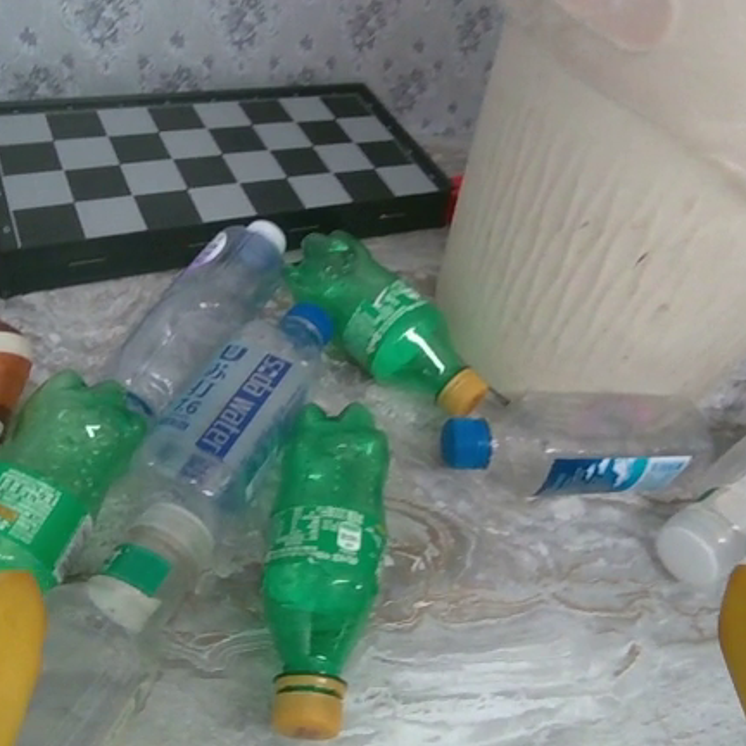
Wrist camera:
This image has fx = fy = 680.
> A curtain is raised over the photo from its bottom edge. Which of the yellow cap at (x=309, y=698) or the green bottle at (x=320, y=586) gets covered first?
the yellow cap
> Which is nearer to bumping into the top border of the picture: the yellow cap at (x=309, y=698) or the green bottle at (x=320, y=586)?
the green bottle
